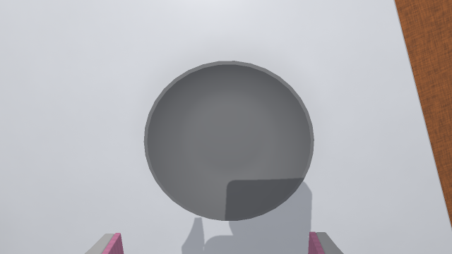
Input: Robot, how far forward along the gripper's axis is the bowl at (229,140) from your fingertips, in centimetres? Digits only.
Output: 17.3
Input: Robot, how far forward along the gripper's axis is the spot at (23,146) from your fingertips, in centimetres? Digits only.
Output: 17.5
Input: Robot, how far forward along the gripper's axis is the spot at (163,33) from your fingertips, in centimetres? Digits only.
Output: 17.5
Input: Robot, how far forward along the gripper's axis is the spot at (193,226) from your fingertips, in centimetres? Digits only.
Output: 17.7
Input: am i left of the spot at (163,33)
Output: no
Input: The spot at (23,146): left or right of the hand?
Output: left
